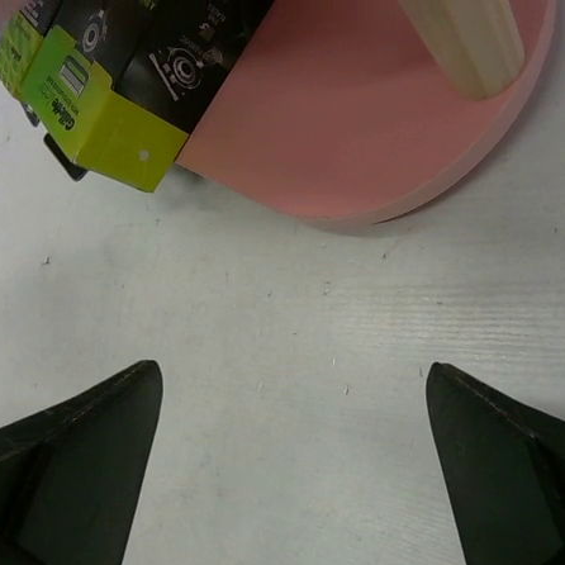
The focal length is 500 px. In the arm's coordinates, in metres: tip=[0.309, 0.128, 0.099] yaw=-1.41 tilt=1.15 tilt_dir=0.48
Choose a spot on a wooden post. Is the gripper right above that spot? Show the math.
Wooden post: at (471, 38)
Where the gripper would land: (410, 374)
Offset right in the image ~ 0.052 m
Offset up in the image ~ 0.109 m
Image right, in the arm's axes = (cos(yaw), sin(yaw)) = (cos(-1.41), sin(-1.41)) = (0.160, -0.987)
Image up, in the arm's axes = (-sin(yaw), cos(yaw)) = (0.987, 0.160)
Move = offset right * image right + offset up * image up = 0.052 * (0.160, -0.987) + 0.109 * (0.987, 0.160) = (0.116, -0.034) m
Target = tip + move = (0.309, 0.128) + (0.116, -0.034) = (0.425, 0.094) m
Distance to move = sqrt(0.116**2 + (-0.034)**2) = 0.121 m
Lined up (within 0.02 m)? 0.121 >= 0.02, so no
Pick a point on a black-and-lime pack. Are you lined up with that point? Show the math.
Black-and-lime pack: at (120, 76)
Where the gripper would land: (410, 374)
Offset right in the image ~ -0.113 m
Offset up in the image ~ 0.148 m
Image right, in the arm's axes = (cos(yaw), sin(yaw)) = (cos(-1.41), sin(-1.41)) = (0.160, -0.987)
Image up, in the arm's axes = (-sin(yaw), cos(yaw)) = (0.987, 0.160)
Move = offset right * image right + offset up * image up = -0.113 * (0.160, -0.987) + 0.148 * (0.987, 0.160) = (0.128, 0.135) m
Target = tip + move = (0.309, 0.128) + (0.128, 0.135) = (0.437, 0.263) m
Distance to move = sqrt(0.128**2 + 0.135**2) = 0.186 m
Lined up (within 0.02 m)? 0.186 >= 0.02, so no
